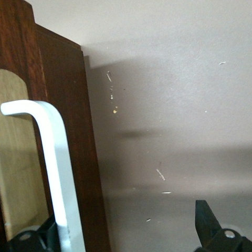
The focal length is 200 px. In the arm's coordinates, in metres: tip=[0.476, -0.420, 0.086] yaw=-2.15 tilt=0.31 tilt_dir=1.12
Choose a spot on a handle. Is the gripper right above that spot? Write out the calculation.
Handle: at (58, 173)
Spot straight below the gripper: (163, 168)
Gap right in the image ≈ -0.022 m
Gap up in the image ≈ 0.044 m (measured parallel to the ground, though from here the point appears below the landing spot)
Image right, in the arm's axes = (cos(yaw), sin(yaw)) = (cos(-2.15), sin(-2.15)) = (-0.547, -0.837)
Image up, in the arm's axes = (-sin(yaw), cos(yaw)) = (0.837, -0.547)
Move = gap right × image right + gap up × image up = -0.022 × (-0.547, -0.837) + 0.044 × (0.837, -0.547) = (0.049, -0.006) m
Goal = tip + move = (0.476, -0.420) + (0.049, -0.006) = (0.525, -0.426) m
Length of the move = √(0.049² + (-0.006)²) = 0.049 m
Lined up (within 0.02 m)? 0.049 ≥ 0.02, so no
